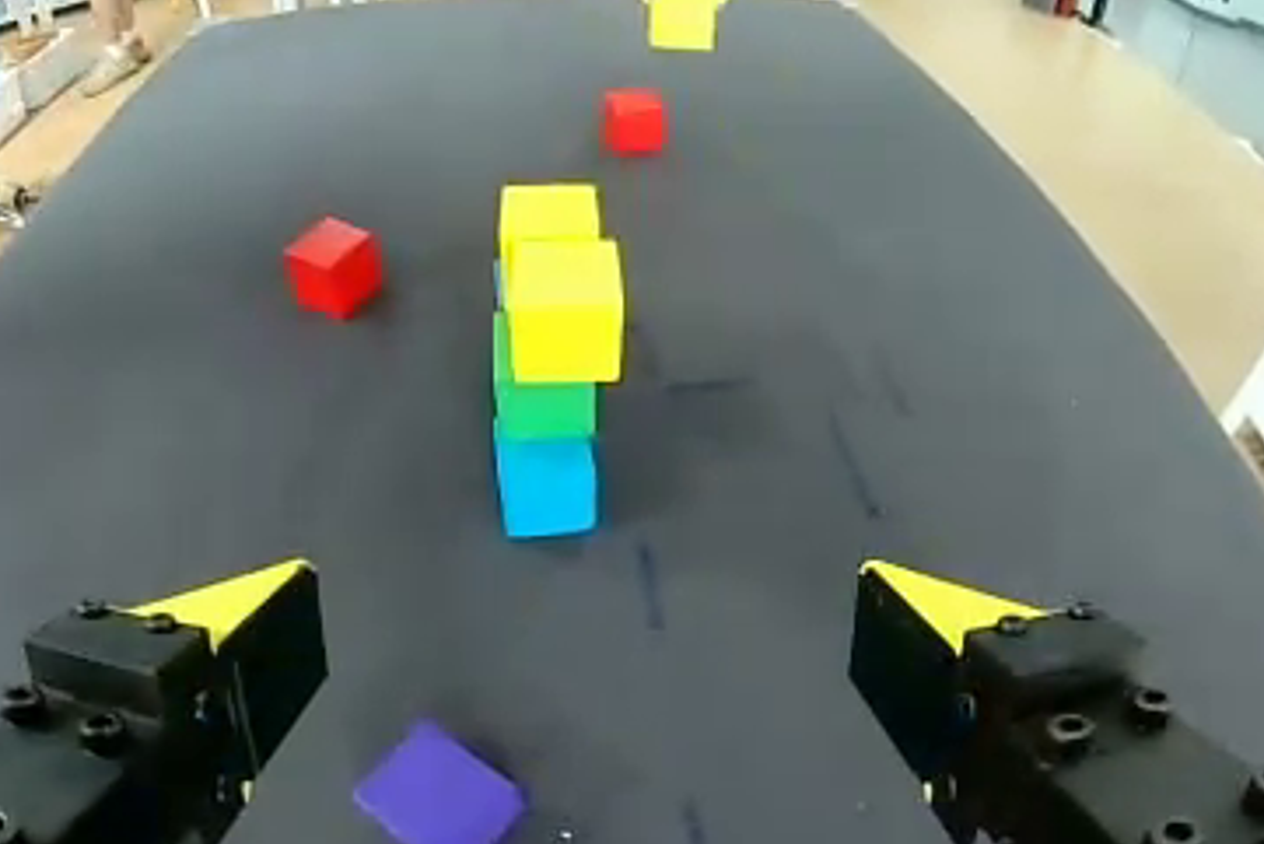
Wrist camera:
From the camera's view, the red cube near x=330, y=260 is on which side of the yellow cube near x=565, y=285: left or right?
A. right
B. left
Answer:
B
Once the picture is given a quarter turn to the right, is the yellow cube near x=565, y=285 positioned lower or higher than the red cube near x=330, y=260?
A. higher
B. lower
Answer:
B
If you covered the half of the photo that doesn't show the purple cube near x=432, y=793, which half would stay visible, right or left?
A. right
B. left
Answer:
B
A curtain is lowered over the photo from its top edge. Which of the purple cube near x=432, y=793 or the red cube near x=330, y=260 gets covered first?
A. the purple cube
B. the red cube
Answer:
B
